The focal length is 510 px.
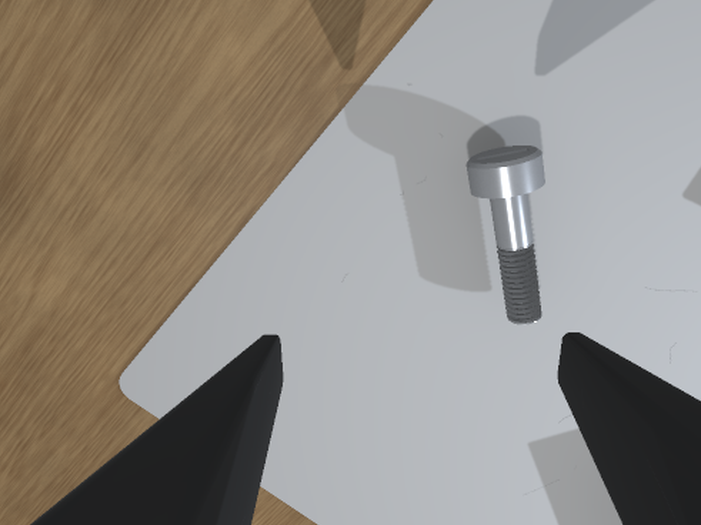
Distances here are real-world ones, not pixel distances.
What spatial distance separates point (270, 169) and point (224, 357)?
10.4cm

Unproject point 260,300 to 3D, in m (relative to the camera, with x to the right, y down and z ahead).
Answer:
(-0.044, 0.018, 0.254)

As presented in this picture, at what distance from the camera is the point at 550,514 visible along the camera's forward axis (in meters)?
0.29

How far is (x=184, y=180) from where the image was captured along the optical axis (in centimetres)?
23.4

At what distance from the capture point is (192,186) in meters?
0.23

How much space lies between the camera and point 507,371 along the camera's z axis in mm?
258

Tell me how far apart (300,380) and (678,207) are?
200 millimetres

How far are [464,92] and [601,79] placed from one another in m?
0.06

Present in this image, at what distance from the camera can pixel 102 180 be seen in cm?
23.8

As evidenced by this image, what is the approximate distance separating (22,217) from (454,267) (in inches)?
8.16

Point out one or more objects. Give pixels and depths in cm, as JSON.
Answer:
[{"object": "bolt", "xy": [511, 221], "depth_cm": 20.3}]

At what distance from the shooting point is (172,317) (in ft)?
0.86

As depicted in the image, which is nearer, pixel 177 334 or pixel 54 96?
pixel 54 96

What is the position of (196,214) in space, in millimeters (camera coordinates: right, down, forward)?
(-72, -23, 241)

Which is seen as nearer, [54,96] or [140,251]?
[54,96]

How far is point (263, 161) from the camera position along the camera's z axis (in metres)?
0.23

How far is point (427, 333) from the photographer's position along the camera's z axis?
253 mm
